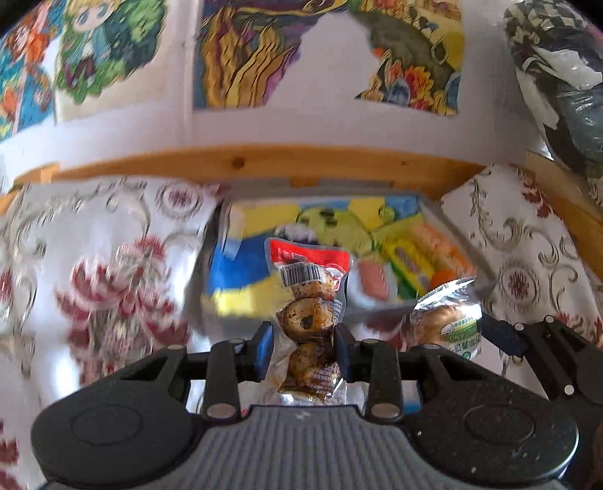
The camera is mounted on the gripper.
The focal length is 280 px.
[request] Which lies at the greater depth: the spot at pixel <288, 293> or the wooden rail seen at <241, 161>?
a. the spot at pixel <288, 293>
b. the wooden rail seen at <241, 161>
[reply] b
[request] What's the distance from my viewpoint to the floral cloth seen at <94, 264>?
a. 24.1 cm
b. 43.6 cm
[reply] a
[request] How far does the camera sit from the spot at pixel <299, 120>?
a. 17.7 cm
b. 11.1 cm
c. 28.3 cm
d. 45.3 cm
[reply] d
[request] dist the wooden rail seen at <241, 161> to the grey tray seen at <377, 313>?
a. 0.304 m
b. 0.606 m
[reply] a
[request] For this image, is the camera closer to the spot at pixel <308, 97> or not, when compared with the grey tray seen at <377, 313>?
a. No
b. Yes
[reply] a
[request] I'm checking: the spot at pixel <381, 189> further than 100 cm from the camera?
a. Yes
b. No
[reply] b
